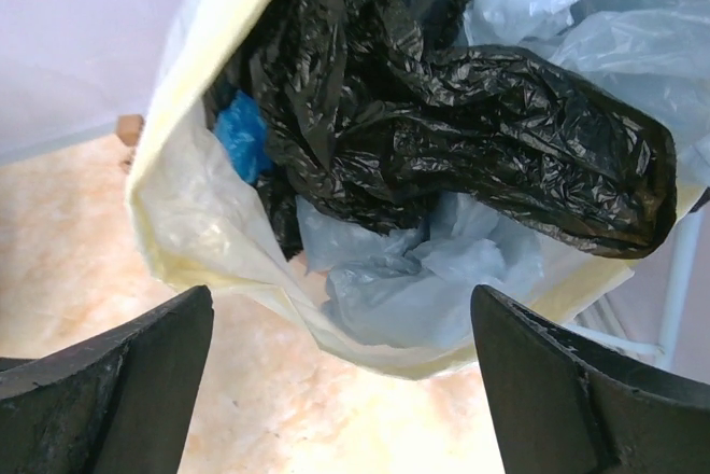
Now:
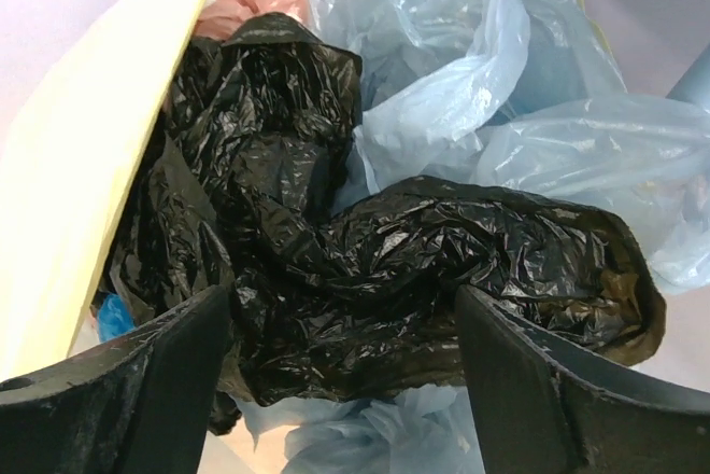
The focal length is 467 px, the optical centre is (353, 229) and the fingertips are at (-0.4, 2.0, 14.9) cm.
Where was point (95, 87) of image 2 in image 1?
out of view
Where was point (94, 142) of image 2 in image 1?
out of view
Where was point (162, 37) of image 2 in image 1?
out of view
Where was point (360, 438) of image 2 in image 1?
[399, 270]
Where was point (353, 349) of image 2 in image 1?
[412, 159]
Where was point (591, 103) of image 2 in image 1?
[679, 6]
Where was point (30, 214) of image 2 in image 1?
out of view
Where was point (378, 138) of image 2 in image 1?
[486, 15]
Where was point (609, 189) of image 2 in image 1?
[677, 74]
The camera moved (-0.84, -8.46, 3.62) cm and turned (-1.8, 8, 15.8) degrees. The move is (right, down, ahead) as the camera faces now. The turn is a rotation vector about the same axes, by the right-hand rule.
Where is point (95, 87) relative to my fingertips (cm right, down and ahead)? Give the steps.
Same point in image 1: out of view, so can't triangulate
Depth by eye: about 13.3 cm
Right of the camera = (x - centre x) * depth / focal length = (95 - 353) * 13.3 / 467 = -7.3 cm
Down from the camera = (y - centre y) * depth / focal length = (87 - 229) * 13.3 / 467 = -4.0 cm
Offset = (right, down, depth) - fingertips = (-7.3, -4.0, 13.3) - (-0.4, 2.0, 14.9) = (-6.9, -6.0, -1.6) cm
Between the fingers? no
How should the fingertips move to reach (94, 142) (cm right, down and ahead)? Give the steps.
Same point in image 1: out of view, so can't triangulate
Depth by eye: about 13.0 cm
Right of the camera = (x - centre x) * depth / focal length = (94 - 353) * 13.0 / 467 = -7.2 cm
Down from the camera = (y - centre y) * depth / focal length = (142 - 229) * 13.0 / 467 = -2.4 cm
Offset = (right, down, depth) - fingertips = (-7.2, -2.4, 13.0) - (-0.4, 2.0, 14.9) = (-6.8, -4.4, -1.9) cm
Between the fingers? no
